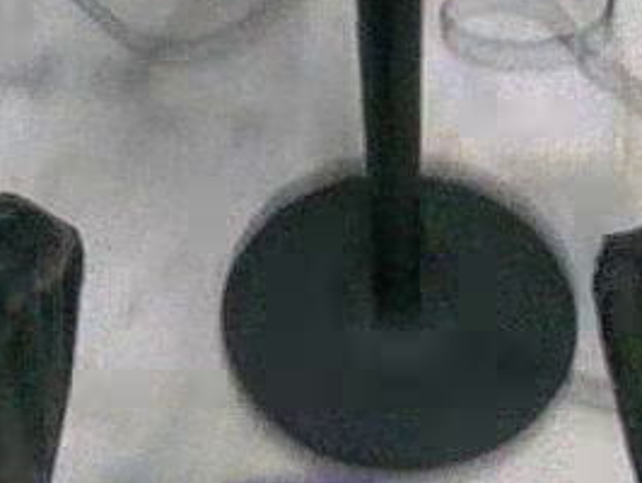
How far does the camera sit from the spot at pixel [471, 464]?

73.6 centimetres

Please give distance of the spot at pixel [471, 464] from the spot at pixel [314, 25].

45.6 centimetres

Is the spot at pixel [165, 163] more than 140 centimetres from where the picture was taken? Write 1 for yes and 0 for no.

0

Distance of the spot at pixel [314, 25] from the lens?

96.5 centimetres

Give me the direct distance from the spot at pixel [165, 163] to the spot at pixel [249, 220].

10.3 centimetres

